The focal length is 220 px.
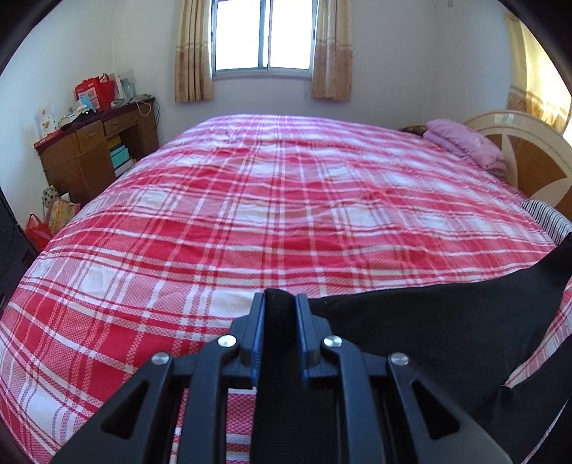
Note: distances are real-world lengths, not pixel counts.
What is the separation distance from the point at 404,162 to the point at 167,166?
0.67 meters

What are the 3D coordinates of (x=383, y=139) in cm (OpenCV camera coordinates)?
(48.9, -49.0, 85.6)

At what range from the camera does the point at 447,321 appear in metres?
0.16

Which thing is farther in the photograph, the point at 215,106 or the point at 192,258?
the point at 215,106

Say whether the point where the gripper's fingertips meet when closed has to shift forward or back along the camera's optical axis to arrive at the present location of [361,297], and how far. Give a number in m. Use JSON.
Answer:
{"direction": "forward", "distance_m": 0.054}

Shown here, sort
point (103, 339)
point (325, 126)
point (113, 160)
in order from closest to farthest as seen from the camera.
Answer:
1. point (103, 339)
2. point (325, 126)
3. point (113, 160)

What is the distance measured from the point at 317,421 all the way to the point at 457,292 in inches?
8.46

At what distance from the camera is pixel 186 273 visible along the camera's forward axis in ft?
0.70

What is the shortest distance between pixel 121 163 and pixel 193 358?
2.02 m

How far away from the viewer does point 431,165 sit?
62.6 centimetres

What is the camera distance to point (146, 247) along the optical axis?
9.02 inches

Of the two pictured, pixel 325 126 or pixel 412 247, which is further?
pixel 325 126

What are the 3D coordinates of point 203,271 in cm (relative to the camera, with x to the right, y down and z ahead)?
(-7.9, 2.9, 21.8)

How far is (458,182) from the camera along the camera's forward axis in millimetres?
529

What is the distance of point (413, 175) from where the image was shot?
495mm

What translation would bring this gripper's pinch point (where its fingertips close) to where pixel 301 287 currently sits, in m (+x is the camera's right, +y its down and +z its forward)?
(0.022, 0.008, 0.078)

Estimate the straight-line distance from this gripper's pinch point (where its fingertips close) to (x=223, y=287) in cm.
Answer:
9.1

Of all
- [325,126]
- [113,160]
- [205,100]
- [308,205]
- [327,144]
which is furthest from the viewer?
[205,100]

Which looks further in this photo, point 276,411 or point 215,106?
point 215,106

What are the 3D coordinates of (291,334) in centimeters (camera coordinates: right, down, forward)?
(0.6, 4.8, 10.8)

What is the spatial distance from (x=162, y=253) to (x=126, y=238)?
67 mm

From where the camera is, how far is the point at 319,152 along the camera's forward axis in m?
0.56

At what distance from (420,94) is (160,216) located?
256.1 cm

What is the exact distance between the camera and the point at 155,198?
305 millimetres

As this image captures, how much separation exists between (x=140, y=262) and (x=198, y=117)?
7.029 feet

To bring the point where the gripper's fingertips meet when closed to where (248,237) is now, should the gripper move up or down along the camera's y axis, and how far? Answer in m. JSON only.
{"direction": "up", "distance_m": 0.042}

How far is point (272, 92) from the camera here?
5.567 feet
